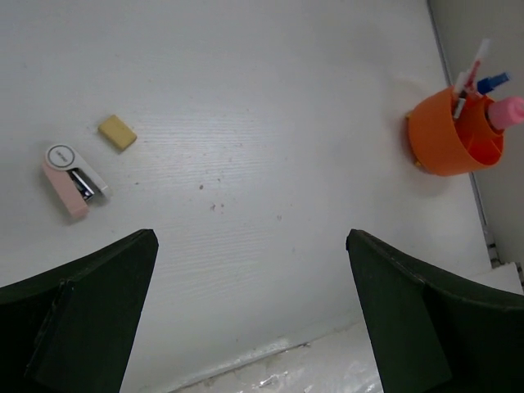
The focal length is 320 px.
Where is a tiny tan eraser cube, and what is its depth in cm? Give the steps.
Location: (113, 128)
Opposite edges: (104, 120), (129, 145)
Size in pixels = sqrt((129 - 104)^2 + (145 - 120)^2) = 35 px
Actual size ≈ 3.4 cm
Depth = focal length * actual size / size in pixels = 320 * 3.4 / 35 = 31.1 cm
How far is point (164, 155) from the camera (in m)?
0.36
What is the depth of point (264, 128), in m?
0.43
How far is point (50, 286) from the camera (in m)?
0.08
